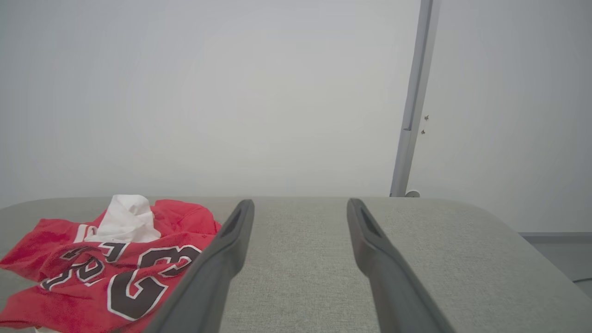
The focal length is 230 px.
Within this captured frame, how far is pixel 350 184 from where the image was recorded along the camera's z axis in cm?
62.7

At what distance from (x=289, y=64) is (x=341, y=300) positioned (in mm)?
469

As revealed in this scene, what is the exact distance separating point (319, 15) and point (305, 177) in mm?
381

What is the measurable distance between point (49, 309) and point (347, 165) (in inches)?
22.22

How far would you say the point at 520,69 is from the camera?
0.537m

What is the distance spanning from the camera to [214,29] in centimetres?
49.3

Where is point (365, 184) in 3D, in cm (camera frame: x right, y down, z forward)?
(19.3, 5.3, 62.6)

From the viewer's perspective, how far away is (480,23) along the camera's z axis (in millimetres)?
504

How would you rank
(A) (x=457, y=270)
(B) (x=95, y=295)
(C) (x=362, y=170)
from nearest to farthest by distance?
(B) (x=95, y=295)
(A) (x=457, y=270)
(C) (x=362, y=170)

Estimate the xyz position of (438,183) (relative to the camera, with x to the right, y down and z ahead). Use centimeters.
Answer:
(42.0, 5.4, 66.0)

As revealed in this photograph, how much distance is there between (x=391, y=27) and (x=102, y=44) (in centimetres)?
64.9

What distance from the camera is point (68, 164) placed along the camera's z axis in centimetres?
62.2

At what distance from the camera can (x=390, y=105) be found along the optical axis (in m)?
0.544

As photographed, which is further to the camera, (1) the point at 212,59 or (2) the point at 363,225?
(1) the point at 212,59

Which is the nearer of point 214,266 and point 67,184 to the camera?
point 214,266

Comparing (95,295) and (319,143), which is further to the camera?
(319,143)

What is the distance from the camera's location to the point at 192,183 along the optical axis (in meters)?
0.636

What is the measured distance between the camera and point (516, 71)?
1.769ft

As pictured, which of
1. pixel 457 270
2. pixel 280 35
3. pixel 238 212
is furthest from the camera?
pixel 280 35

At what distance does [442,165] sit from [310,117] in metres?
0.406

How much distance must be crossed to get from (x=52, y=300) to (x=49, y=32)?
0.641 metres

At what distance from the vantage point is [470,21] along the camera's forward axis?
50.3 cm

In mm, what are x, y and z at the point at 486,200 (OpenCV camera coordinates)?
(582, 106, 675)
